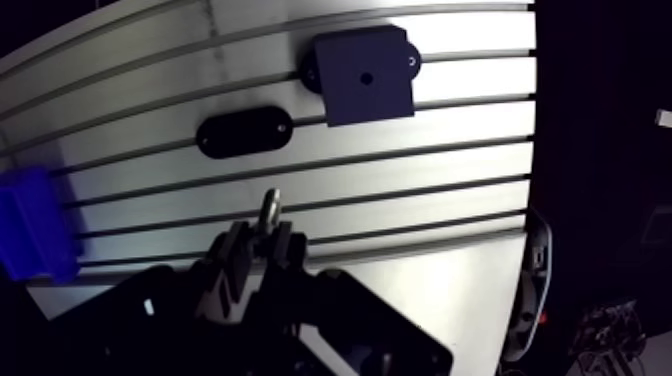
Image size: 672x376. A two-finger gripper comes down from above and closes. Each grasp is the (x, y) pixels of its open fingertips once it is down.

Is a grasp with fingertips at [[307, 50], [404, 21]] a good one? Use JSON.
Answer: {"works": true}

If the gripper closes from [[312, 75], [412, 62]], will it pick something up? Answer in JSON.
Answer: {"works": true}

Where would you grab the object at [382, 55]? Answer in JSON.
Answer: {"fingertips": [[312, 78], [412, 66]]}

